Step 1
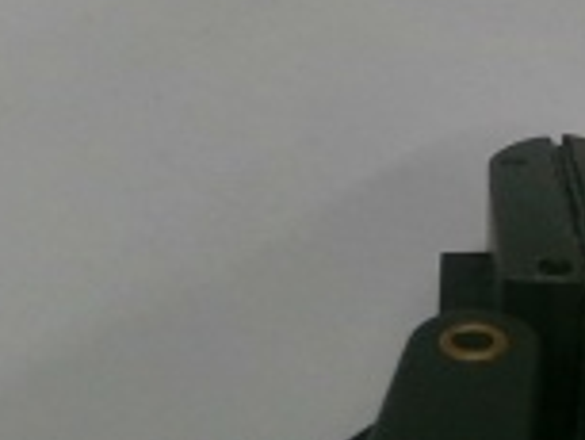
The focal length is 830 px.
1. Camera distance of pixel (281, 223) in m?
Approx. 0.123 m
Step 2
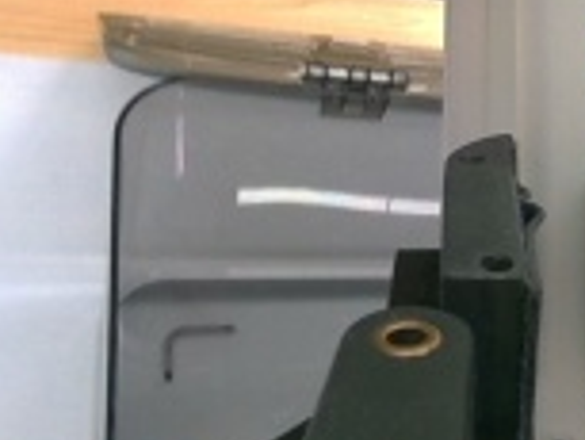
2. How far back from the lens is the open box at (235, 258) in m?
Approx. 0.310 m
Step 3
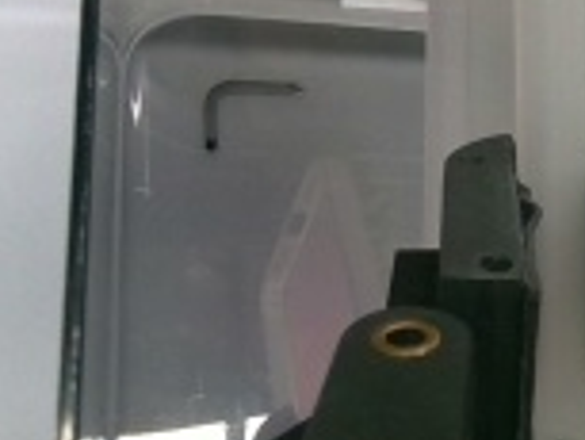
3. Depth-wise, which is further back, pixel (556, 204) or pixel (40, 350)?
Pixel (40, 350)
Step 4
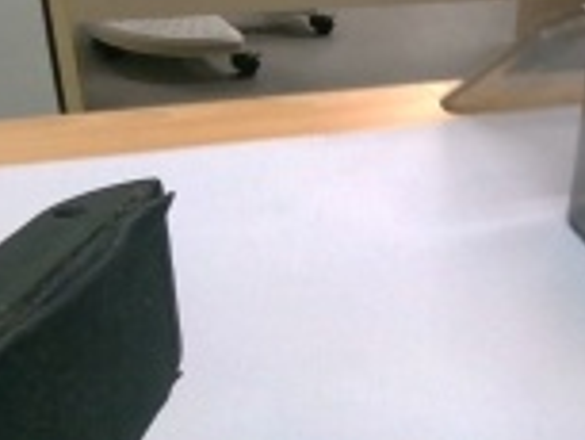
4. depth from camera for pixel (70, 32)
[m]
Approx. 1.438 m
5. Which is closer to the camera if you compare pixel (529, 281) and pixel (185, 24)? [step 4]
Pixel (529, 281)
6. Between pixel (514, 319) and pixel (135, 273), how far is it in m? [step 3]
Approx. 0.116 m
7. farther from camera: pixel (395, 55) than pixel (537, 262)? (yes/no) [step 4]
Yes
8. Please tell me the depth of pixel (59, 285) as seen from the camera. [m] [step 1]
Approx. 0.126 m
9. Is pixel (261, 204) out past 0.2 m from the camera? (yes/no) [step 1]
No
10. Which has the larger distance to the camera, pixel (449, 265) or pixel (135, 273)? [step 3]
Pixel (135, 273)
